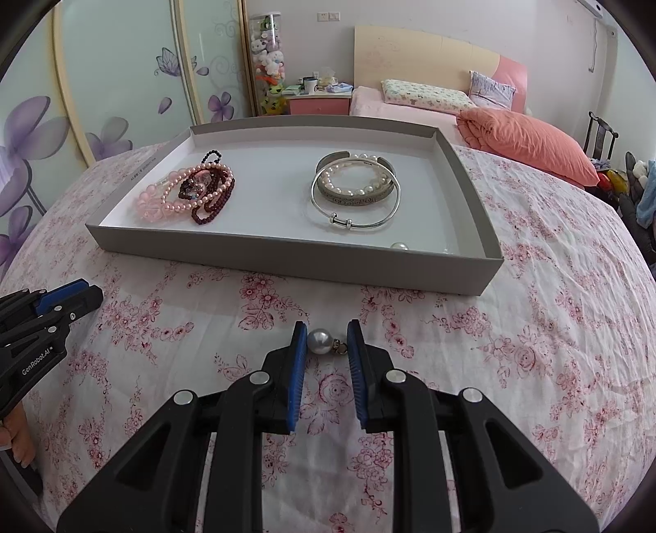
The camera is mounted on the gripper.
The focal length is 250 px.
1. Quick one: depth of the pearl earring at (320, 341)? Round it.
Somewhere near 0.12 meters.
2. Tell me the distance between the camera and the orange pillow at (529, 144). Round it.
Estimated at 0.70 meters.
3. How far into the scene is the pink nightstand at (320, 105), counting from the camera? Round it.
1.57 meters.
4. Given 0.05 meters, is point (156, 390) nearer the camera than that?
No.
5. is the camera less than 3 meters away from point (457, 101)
Yes.
